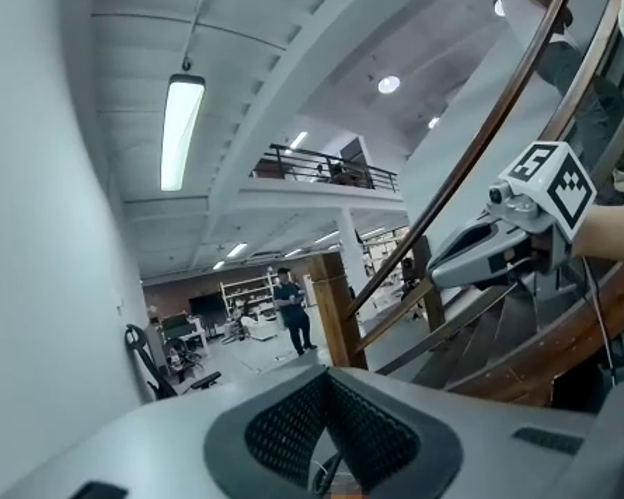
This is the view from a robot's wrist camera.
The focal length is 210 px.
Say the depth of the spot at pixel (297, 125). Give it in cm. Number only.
441.5
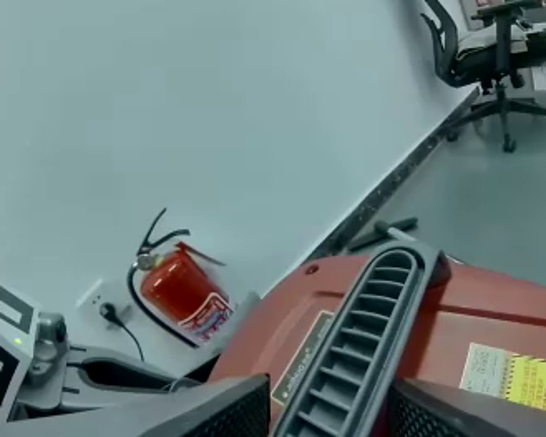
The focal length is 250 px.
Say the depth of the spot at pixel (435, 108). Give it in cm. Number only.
120.0
